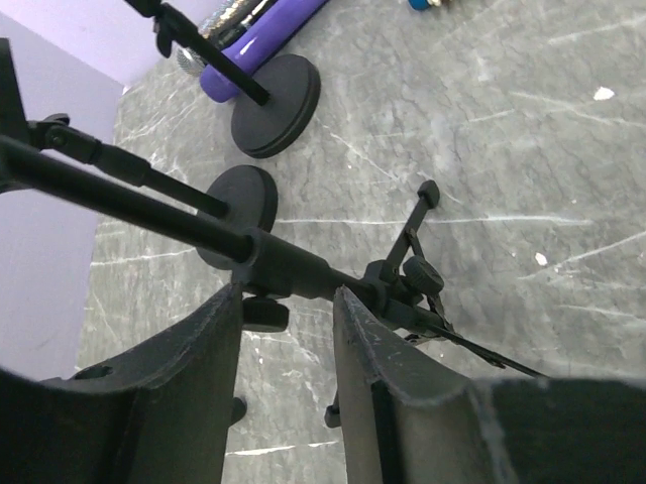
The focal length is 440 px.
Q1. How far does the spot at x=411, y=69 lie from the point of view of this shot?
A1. 36.4 centimetres

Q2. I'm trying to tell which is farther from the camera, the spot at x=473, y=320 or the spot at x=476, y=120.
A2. the spot at x=476, y=120

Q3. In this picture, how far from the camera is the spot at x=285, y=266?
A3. 16.2 centimetres

